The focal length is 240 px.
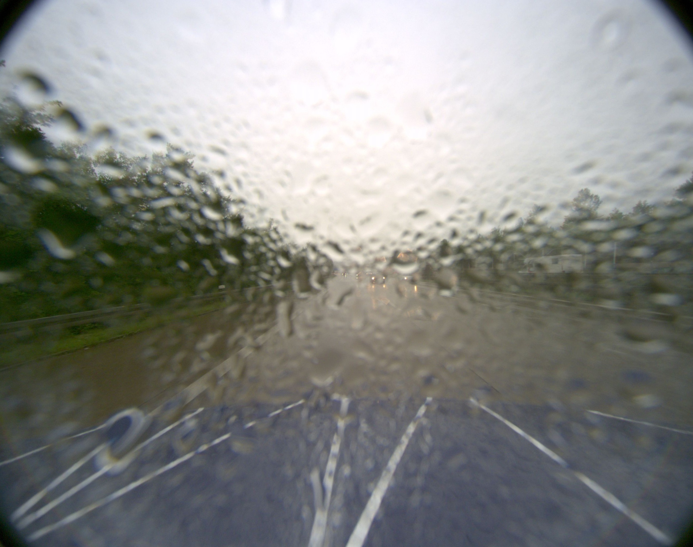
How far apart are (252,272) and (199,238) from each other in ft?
22.9

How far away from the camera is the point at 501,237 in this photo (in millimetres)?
76383

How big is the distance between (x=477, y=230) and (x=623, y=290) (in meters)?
69.3

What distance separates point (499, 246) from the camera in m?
60.3

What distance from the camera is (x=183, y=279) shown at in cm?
1539

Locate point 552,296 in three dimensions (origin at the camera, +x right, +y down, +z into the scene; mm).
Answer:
(10479, 1062, 12475)

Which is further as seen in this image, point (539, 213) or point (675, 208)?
point (539, 213)

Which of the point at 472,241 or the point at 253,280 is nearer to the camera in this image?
the point at 253,280

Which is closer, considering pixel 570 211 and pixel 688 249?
pixel 688 249

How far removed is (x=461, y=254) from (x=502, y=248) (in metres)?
18.4

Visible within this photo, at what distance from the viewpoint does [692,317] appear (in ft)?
23.8

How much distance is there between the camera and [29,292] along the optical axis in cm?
931

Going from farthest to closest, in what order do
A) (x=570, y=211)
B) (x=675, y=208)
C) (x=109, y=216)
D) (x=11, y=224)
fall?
(x=570, y=211) → (x=675, y=208) → (x=109, y=216) → (x=11, y=224)

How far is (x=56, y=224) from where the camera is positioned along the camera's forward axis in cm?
967

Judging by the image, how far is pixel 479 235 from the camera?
232 feet

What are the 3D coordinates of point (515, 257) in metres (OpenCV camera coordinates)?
(36.39, -3.96, 52.93)

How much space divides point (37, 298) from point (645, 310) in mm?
22596

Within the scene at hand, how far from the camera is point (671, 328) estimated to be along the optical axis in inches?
315

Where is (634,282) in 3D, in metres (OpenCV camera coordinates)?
(11.47, 0.26, 9.75)

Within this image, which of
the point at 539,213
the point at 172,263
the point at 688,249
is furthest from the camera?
the point at 539,213

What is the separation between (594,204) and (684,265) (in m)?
38.9

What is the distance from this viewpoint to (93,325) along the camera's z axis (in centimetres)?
605

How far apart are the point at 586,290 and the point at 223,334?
14870mm
